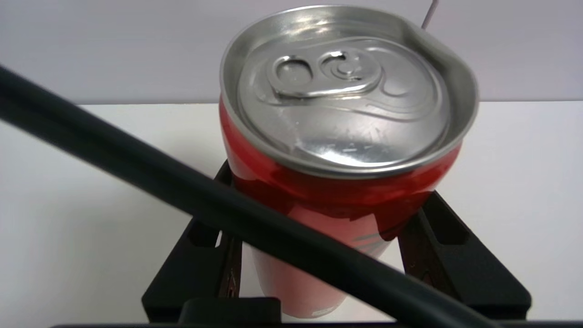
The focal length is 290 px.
Seen from the camera, the surface at 94,237 lies at a depth of 7.5 inches.
Checking the surface at 556,118 against the surface at 99,307, the one with less depth is the surface at 99,307.
The surface at 211,83 lies at roughly 9.8 inches from the camera.
The surface at 348,304 is at a depth of 6.9 inches.
